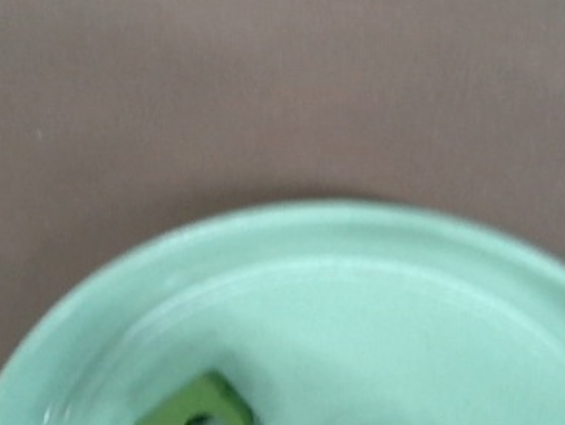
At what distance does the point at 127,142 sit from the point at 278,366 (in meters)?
0.071

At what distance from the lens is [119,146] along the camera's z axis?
0.196m

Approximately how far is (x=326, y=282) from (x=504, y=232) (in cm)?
4.7

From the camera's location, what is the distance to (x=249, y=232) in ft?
0.558

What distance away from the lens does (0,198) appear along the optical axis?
202 mm

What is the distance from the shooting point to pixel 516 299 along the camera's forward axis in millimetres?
177

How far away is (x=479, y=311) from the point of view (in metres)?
0.183

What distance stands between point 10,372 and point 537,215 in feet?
0.446

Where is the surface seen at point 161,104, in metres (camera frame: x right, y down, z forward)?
(-0.031, -0.028, 0.194)

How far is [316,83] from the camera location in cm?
18.8

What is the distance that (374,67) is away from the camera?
0.186 m

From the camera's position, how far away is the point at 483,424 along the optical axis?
190mm

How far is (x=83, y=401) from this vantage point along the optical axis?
0.199 m

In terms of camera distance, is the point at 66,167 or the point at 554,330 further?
the point at 66,167

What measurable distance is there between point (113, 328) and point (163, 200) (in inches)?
1.42

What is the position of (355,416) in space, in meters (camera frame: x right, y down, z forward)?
(0.019, 0.054, 0.195)

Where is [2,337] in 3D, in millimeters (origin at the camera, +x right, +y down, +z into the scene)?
(-80, 36, 209)

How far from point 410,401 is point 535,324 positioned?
0.123 feet

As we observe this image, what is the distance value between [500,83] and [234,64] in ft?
0.217

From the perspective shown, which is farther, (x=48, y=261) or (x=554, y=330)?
(x=48, y=261)
